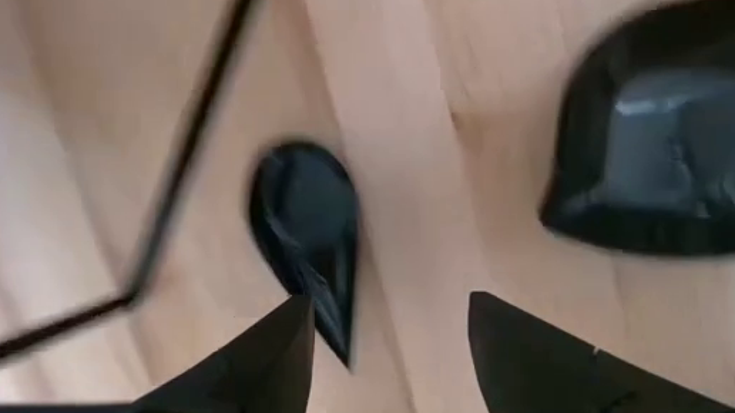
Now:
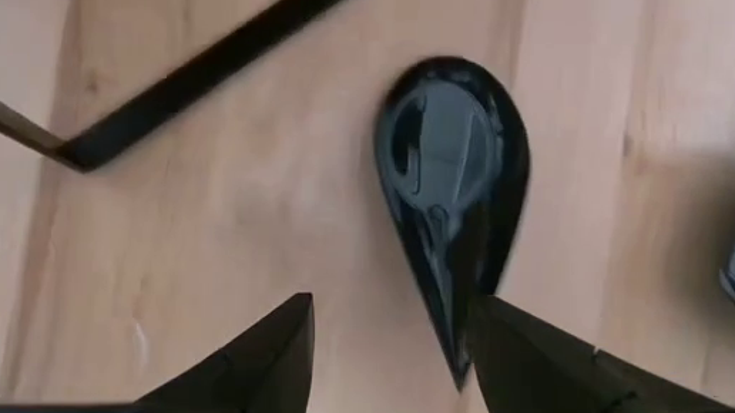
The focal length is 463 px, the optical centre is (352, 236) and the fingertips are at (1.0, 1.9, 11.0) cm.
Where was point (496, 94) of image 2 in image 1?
[319, 154]
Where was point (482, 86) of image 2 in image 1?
[305, 152]
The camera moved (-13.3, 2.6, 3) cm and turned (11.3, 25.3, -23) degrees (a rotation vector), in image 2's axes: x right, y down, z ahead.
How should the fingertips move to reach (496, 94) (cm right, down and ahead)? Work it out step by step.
In image 1: (319, 154)
Lens distortion: small
Corrected for the turn = (319, 154) rotated by (-11.3, -25.3, 23) degrees = (122, 190)
Disparity in x = 122 - 496 = -374 px
Pixels from centre = 122 - 352 = -230 px
Depth = (focal length * move right - pixels from centre * move ahead) / disparity = (463 * (-13.3) - (-230) * 3) / (-374) = (-6157.9 - (-690)) / (-374) = -5467.9 / (-374) = 14.6 cm
Right of the camera = (x - centre x) * depth / focal length = (496 - 352) * 14.6 / 463 = 4.5 cm
Down from the camera = (y - centre y) * depth / focal length = (94 - 236) * 14.6 / 463 = -4.5 cm
From the fingertips = (right, down, depth) - fingertips = (4.5, -4.5, 14.6) - (1.0, 1.9, 11.0) = (3.5, -6.4, 3.6) cm
Between the fingers? no
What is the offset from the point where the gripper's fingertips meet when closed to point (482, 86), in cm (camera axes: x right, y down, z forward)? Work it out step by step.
In image 1: (305, 152)
Lens distortion: small
Corrected for the turn = (305, 152) rotated by (-11.3, -25.3, 23) degrees = (107, 181)
Disparity in x = 107 - 482 = -375 px
Pixels from centre = 107 - 352 = -245 px
Depth = (focal length * move right - pixels from centre * move ahead) / disparity = (463 * (-13.3) - (-245) * 3) / (-375) = (-6157.9 - (-735)) / (-375) = -5422.9 / (-375) = 14.5 cm
Right of the camera = (x - centre x) * depth / focal length = (482 - 352) * 14.5 / 463 = 4.1 cm
Down from the camera = (y - centre y) * depth / focal length = (86 - 236) * 14.5 / 463 = -4.7 cm
From the fingertips = (right, down, depth) - fingertips = (4.1, -4.7, 14.5) - (1.0, 1.9, 11.0) = (3.1, -6.6, 3.5) cm
Between the fingers? no
